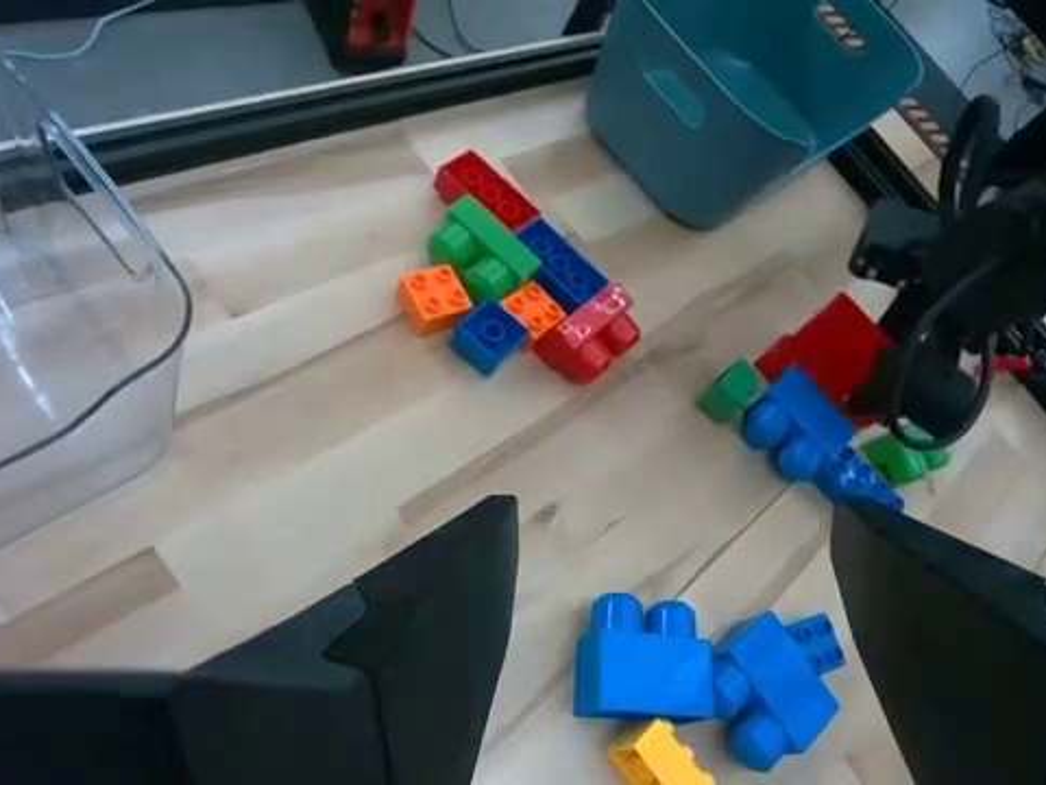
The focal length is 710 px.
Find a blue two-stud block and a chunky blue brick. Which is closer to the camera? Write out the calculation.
Blue two-stud block: at (489, 334), depth ≈ 41.3 cm
Chunky blue brick: at (643, 663), depth ≈ 34.7 cm
Comparison: 34.7 < 41.3
Closer: chunky blue brick
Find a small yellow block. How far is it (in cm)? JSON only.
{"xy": [659, 751], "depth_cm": 33.1}
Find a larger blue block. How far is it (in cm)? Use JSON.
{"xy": [774, 701], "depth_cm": 36.9}
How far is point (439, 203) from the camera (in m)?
0.46
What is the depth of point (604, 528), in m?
0.41
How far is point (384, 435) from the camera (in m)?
0.38
